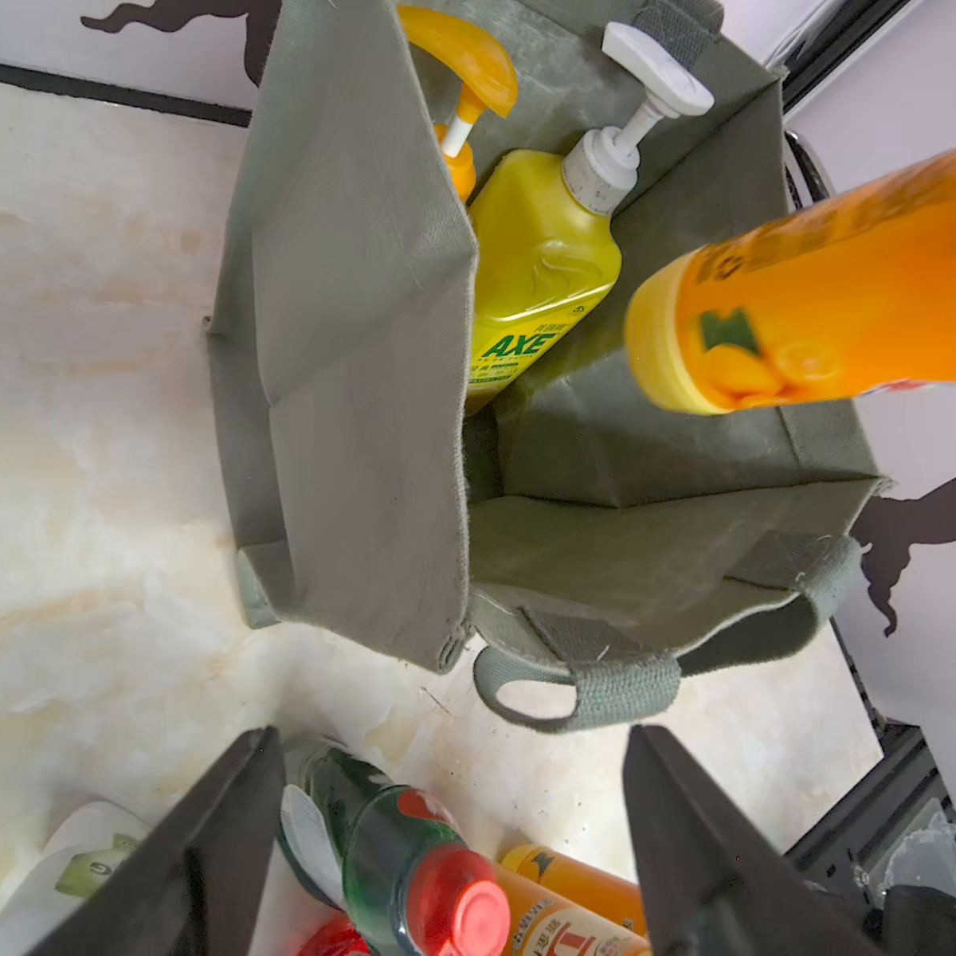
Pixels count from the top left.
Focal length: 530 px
Q: For which would a laser rangefinder at the camera measure a shorter light flight time: the white bottle at pixel (x=88, y=864) or the small orange bottle at pixel (x=572, y=878)?
A: The white bottle
Q: From the camera's viewpoint, on which side of the small orange bottle at pixel (x=572, y=878) is the white bottle at pixel (x=88, y=864) not located: right or left?
A: Right
Q: If the picture were gradually cropped from its left side, which of the white bottle at pixel (x=88, y=864) or the small orange bottle at pixel (x=572, y=878) would survive longer?
A: The small orange bottle
Q: If the robot kept only the right half of the image, would the part of the grey-green fabric bag at pixel (x=636, y=546) still be visible?
A: Yes
Q: If the two objects were slid sideways until they lined up along the camera's line of sight, which would block the other from view, the white bottle at pixel (x=88, y=864) or the small orange bottle at pixel (x=572, y=878)?
A: The white bottle
